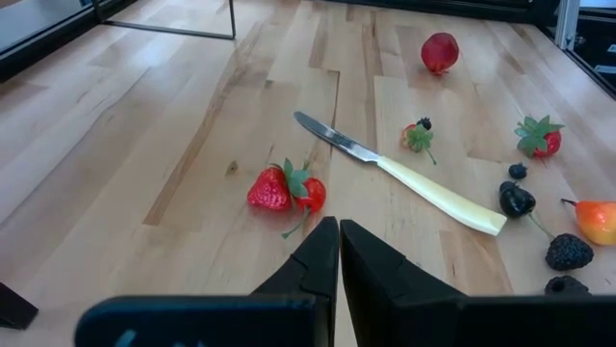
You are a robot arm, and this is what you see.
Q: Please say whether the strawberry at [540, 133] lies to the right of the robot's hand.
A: Yes
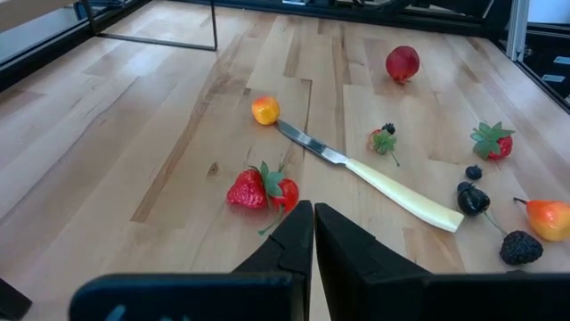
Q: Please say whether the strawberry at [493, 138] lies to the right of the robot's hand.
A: Yes
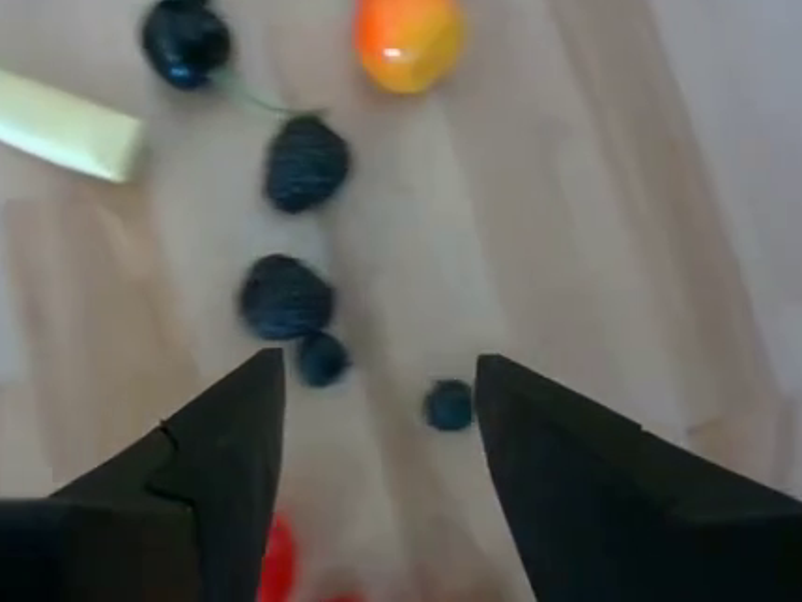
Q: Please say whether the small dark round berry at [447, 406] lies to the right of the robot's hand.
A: Yes
